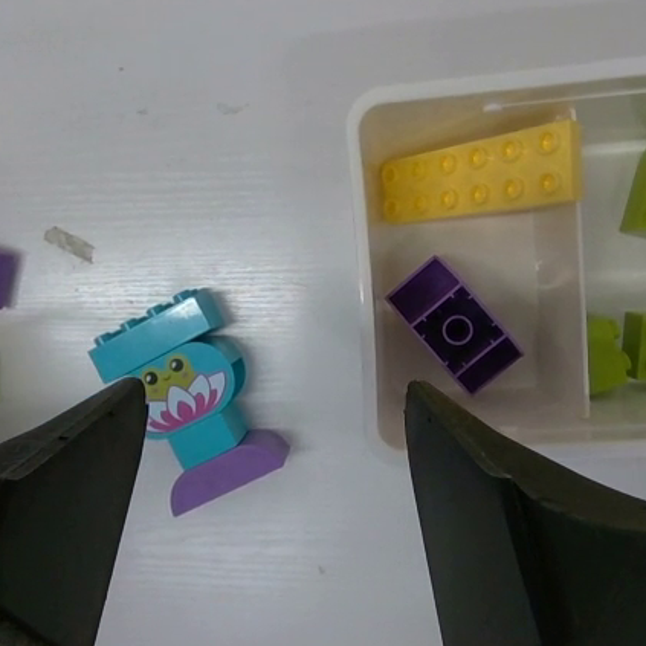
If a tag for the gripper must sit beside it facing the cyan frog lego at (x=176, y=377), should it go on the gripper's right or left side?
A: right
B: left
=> B: left
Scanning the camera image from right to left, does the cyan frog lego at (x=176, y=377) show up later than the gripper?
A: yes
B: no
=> A: yes
